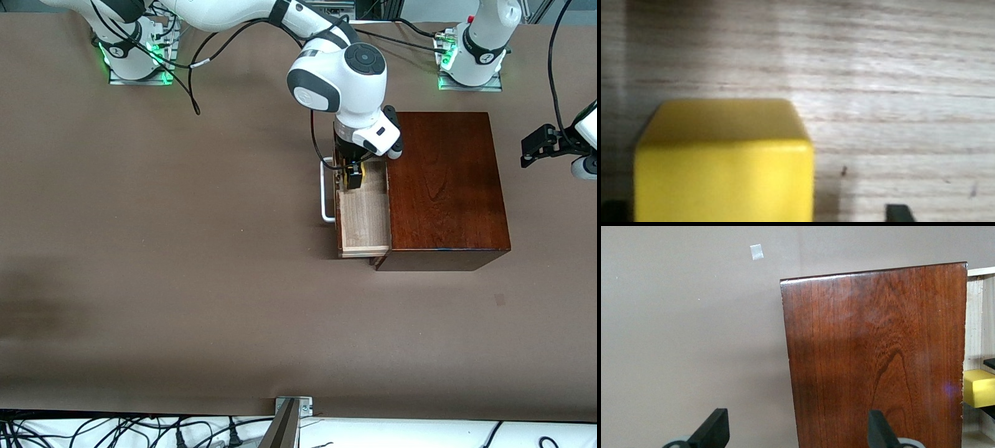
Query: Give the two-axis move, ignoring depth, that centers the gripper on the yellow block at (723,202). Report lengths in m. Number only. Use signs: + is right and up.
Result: -0.008, 0.023
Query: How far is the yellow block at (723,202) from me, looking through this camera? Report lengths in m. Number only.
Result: 0.124
